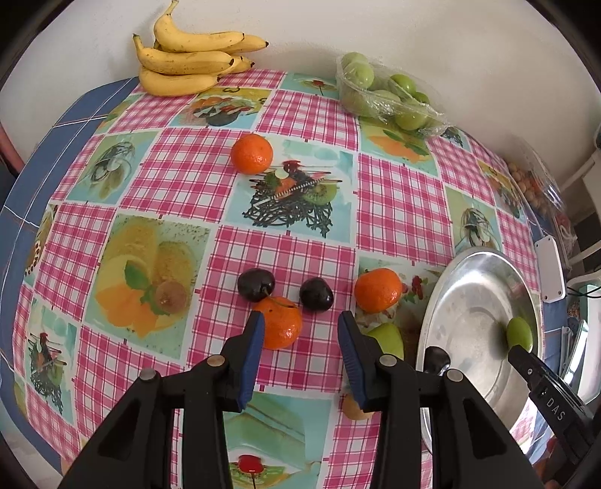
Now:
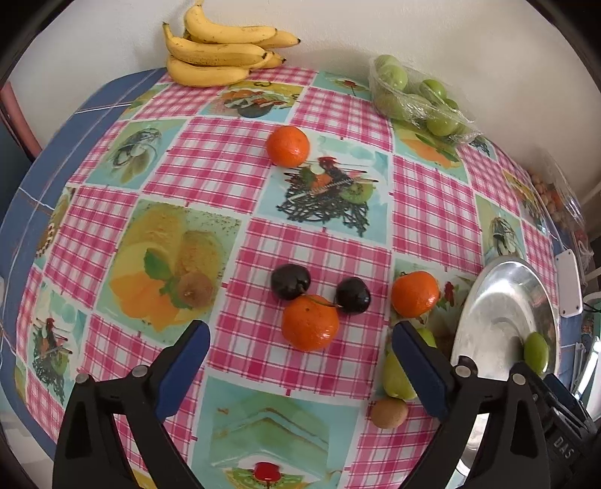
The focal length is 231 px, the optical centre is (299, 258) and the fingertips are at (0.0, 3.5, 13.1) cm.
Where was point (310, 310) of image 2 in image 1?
[273, 311]
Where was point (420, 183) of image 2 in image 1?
[386, 180]
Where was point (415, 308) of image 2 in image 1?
[377, 304]
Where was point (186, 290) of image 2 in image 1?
[162, 299]
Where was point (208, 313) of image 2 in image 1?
[184, 317]
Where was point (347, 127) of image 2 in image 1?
[312, 128]
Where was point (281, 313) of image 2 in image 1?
[249, 315]
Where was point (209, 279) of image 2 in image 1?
[183, 286]
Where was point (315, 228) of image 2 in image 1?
[279, 232]
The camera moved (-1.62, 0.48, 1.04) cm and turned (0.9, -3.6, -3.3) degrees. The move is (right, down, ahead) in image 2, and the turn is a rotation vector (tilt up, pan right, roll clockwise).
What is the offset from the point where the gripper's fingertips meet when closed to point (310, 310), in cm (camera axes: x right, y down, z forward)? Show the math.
Same point in image 1: (273, 311)
Lens distortion: small
Corrected for the turn = (273, 311) rotated by (-0.9, 3.6, 3.3) degrees = (284, 313)
Parallax in x = 284 − 310 = -26 px
Pixels from centre = 284 − 299 = -15 px
Depth = (focal length × move right − pixels from centre × move ahead) / parallax = (231 × (-1.62) − (-15) × 1.04) / (-26) = (-374.22 − (-15.6)) / (-26) = -358.62 / (-26) = 13.8 cm
Right of the camera = (x − centre x) × depth / focal length = (310 − 299) × 13.8 / 231 = 0.7 cm
Down from the camera = (y − centre y) × depth / focal length = (310 − 258) × 13.8 / 231 = 3.1 cm
From the fingertips = (right, down, depth) − fingertips = (0.7, 3.1, 13.8) − (0.0, 3.5, 13.1) = (0.7, -0.4, 0.7) cm
Is that point where the fingertips would close? maybe
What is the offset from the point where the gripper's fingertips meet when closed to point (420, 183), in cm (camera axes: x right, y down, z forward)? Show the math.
Same point in image 1: (386, 180)
Lens distortion: too large to triangulate
Depth by eye ≈ 22.1 cm
Right of the camera ≈ 13.4 cm
Down from the camera ≈ -8.3 cm
From the fingertips = (right, down, depth) − fingertips = (13.4, -8.3, 22.1) − (0.0, 3.5, 13.1) = (13.4, -11.8, 9.0) cm
Is that point where the fingertips would close? no
